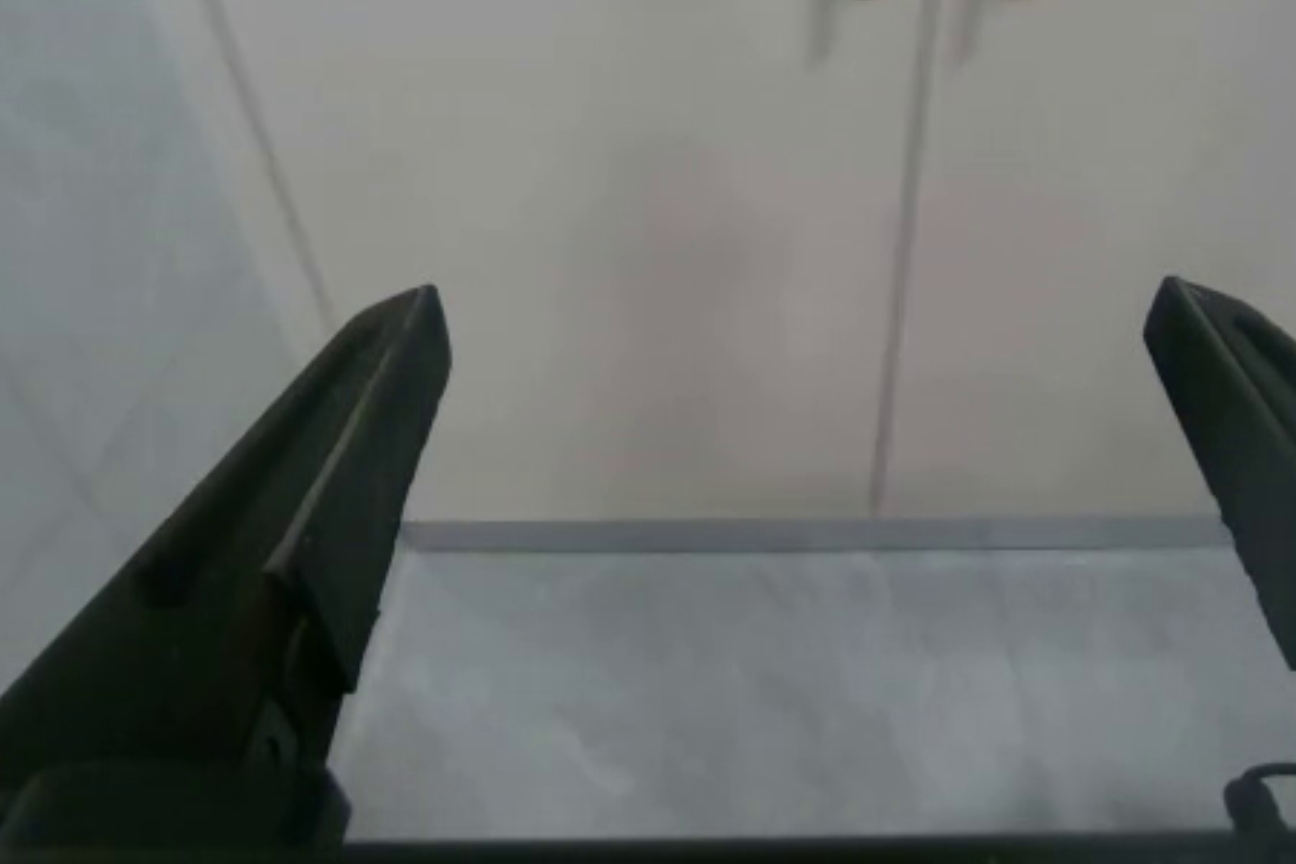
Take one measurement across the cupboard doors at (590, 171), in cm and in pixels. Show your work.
True size ≈ 38.0 cm
Opposite edges: (286, 171), (902, 171)
Size in the image = 902 − 286 = 616 px
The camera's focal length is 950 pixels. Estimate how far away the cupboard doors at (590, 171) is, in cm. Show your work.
Depth = focal length × true size / size in the image = 950 × 38.0 / 616 = 58.6 cm
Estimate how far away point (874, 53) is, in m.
0.537
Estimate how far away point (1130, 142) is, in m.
0.577
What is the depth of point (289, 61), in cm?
53.2
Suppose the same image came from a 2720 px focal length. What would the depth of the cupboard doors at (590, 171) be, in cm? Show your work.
Depth = focal length × true size / size in the image = 2720 × 38.0 / 616 = 167.8 cm
